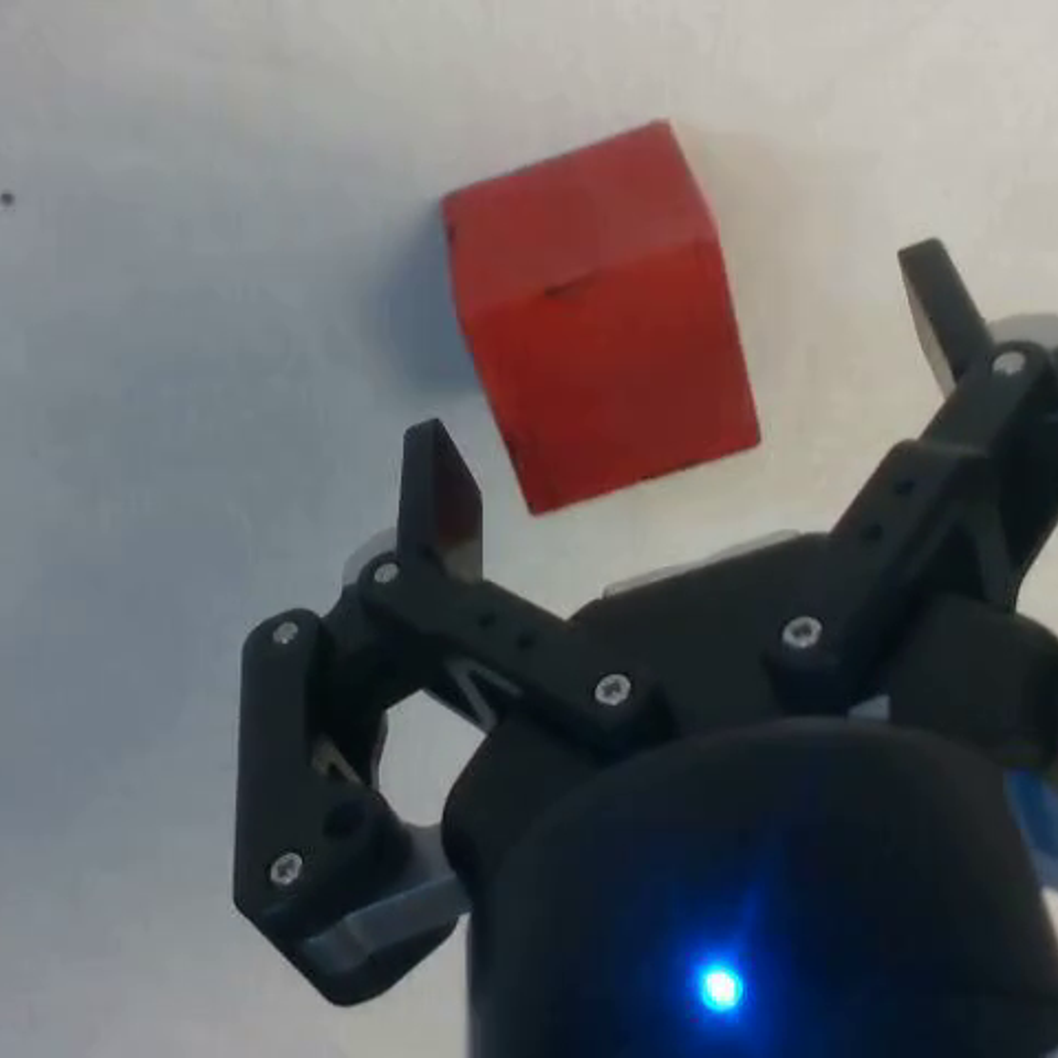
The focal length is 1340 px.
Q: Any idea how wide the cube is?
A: 1.8 inches
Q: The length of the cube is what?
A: 2.6 inches
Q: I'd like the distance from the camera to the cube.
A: 9.4 inches
